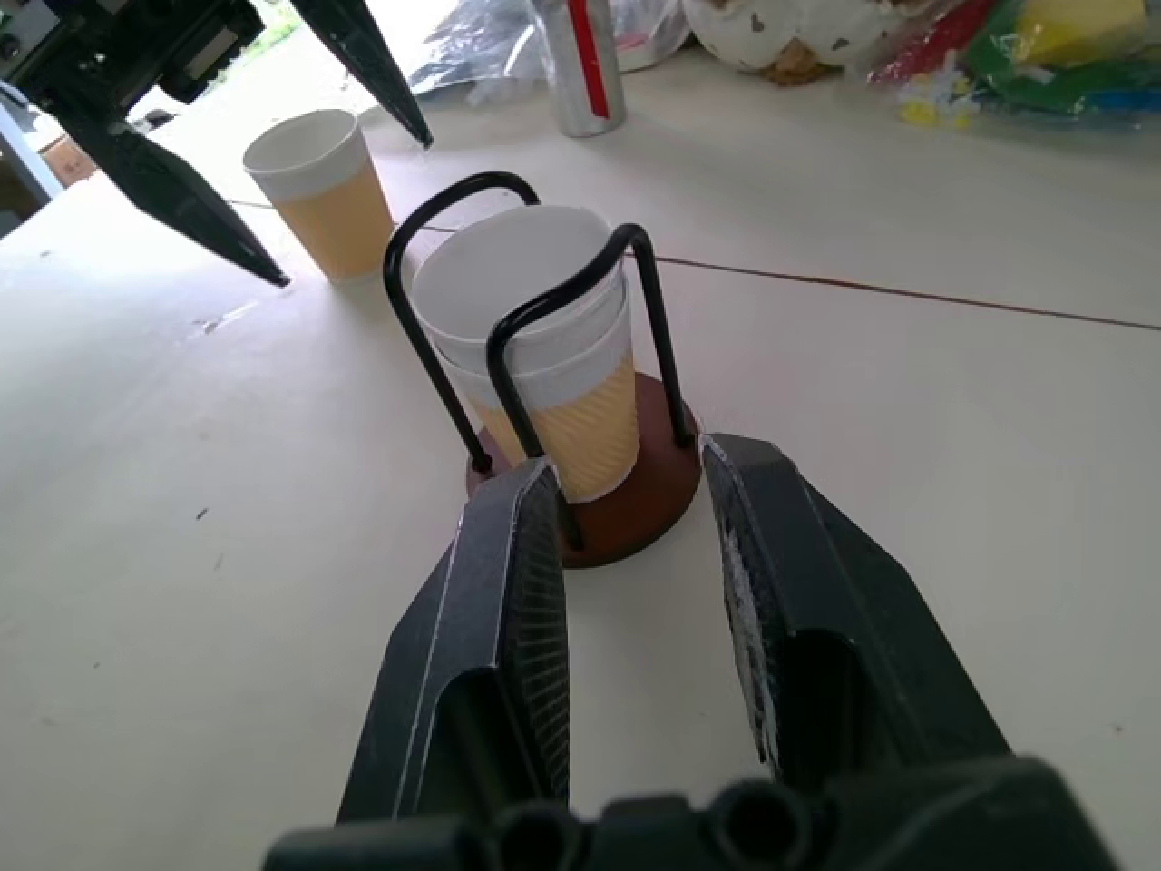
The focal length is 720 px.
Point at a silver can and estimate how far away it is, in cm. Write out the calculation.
Position in the image: (575, 66)
Edges: (546, 71), (617, 59)
Size in the image = sqrt((617 - 546)**2 + (71 - 59)**2) = 72 px
Actual size ~ 4.9 cm
Depth = focal length * actual size / size in the image = 720 * 4.9 / 72 = 49.0 cm
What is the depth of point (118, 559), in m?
0.32
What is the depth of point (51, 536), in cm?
33.1
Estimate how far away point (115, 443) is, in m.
0.37
